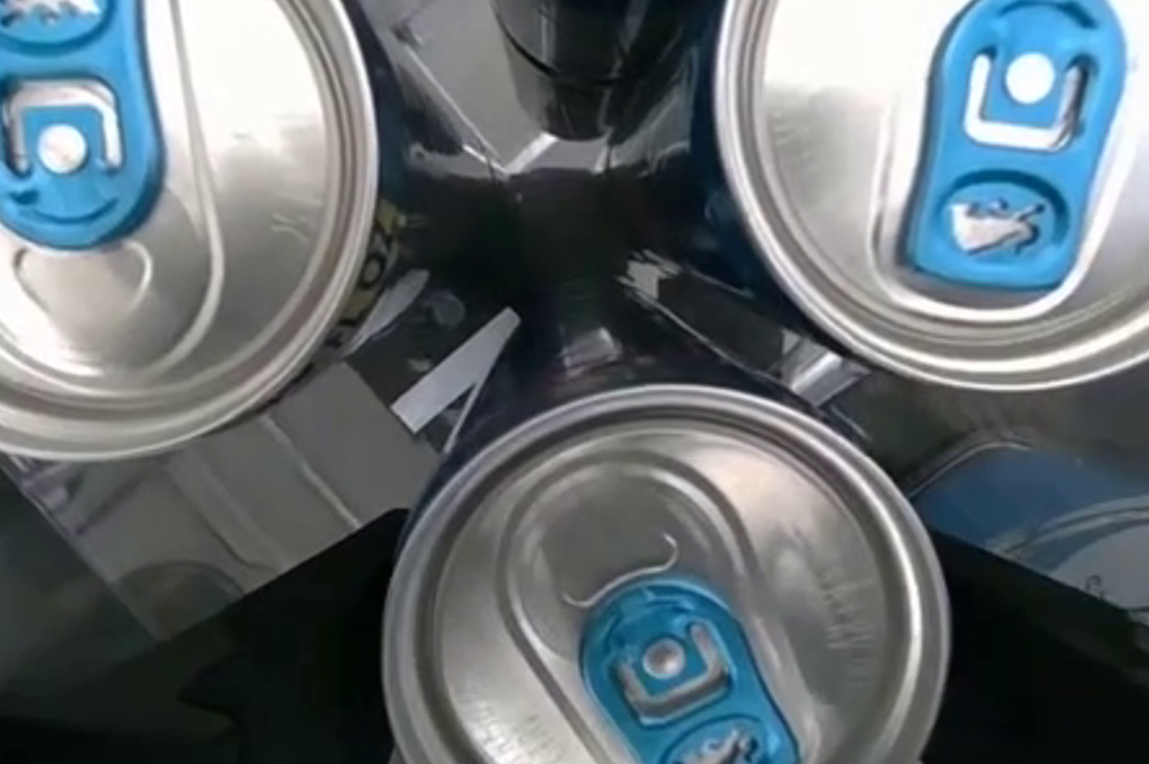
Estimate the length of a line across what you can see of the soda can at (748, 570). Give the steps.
Physical size ≈ 5.0 cm
Opposite edges: (399, 567), (939, 572)
Size in the image = √((939 - 399)² + (572 - 567)²) = 540 px
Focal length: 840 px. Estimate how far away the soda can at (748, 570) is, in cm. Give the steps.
Distance = focal length · physical size / size in the image = 840 · 5.0 / 540 = 7.8 cm
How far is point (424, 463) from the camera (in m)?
0.218
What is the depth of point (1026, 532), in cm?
22.2
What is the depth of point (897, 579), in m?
0.078
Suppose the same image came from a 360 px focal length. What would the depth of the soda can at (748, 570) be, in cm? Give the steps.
Distance = focal length · physical size / size in the image = 360 · 5.0 / 540 = 3.3 cm
